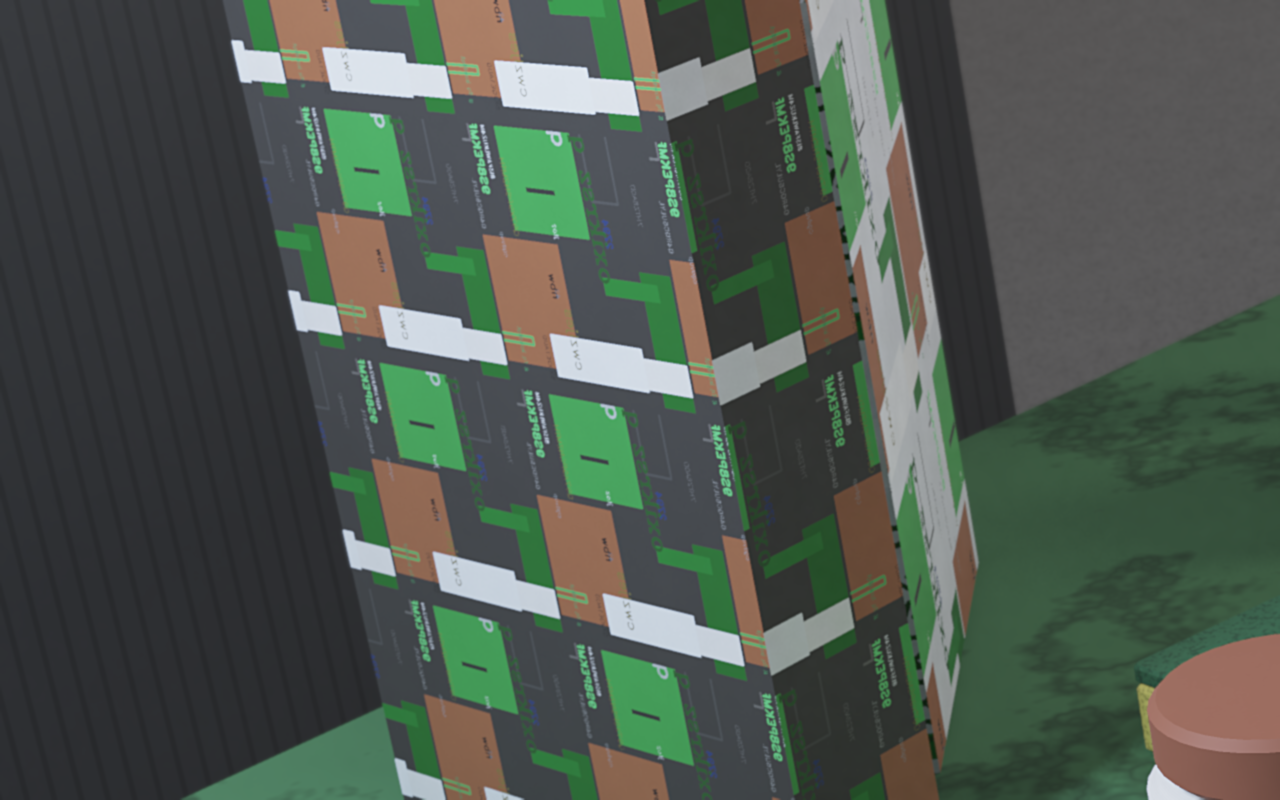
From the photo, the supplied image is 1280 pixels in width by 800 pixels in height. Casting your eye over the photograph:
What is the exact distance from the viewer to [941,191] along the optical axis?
157.6 centimetres

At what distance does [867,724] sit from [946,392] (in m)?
0.23

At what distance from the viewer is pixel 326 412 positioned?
1.05 meters

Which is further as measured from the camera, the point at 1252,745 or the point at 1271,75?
the point at 1271,75

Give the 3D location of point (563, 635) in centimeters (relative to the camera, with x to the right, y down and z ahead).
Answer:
(-2.2, 6.6, 100.3)

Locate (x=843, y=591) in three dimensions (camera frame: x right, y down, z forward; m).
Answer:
(0.054, 0.051, 0.951)

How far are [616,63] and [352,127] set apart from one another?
0.12m

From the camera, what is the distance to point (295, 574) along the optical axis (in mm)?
1401

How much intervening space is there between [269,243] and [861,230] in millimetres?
404

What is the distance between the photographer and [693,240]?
2.955 feet

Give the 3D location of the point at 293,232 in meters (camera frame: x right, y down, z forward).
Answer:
(-0.101, -0.049, 1.035)

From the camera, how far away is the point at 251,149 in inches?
53.59

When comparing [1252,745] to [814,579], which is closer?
[1252,745]

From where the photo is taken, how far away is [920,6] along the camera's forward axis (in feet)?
5.10

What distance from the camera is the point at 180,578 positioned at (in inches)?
53.94

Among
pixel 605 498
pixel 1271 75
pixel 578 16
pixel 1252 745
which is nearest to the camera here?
pixel 1252 745

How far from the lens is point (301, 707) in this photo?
1.41 metres

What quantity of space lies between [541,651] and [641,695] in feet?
0.14

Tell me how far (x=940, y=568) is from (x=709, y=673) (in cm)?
16.5

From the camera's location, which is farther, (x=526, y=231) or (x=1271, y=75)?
(x=1271, y=75)

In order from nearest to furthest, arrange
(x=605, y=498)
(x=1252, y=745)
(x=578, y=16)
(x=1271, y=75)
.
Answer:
(x=1252, y=745) → (x=578, y=16) → (x=605, y=498) → (x=1271, y=75)

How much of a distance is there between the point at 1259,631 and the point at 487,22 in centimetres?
29.4

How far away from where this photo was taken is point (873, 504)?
95.5cm
